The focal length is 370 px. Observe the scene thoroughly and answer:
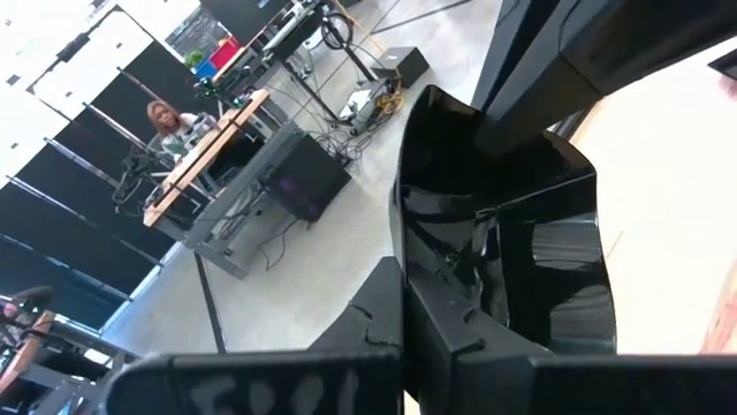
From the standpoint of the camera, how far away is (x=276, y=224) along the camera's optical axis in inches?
125.42

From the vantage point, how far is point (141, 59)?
343.9 centimetres

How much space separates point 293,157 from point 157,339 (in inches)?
85.86

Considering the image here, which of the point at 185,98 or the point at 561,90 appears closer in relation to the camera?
the point at 561,90

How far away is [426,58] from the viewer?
3.372m

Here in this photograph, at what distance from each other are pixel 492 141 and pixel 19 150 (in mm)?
4704

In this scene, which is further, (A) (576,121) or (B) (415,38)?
(B) (415,38)

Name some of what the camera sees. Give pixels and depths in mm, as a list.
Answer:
- glossy black mini plate (506, 249): 142 mm

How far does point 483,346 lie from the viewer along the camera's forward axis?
0.061 m

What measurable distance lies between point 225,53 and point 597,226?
4.035 meters

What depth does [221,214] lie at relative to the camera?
2.754 m

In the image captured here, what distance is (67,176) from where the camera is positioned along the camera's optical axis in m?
3.733

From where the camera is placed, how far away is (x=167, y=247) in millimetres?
4422

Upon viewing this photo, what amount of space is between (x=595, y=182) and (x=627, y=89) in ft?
1.564

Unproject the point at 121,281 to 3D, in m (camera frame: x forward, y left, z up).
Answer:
(4.293, 2.908, -0.822)

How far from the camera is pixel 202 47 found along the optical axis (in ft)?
11.809

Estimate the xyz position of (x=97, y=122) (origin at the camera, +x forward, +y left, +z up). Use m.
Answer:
(3.594, 2.673, 0.859)
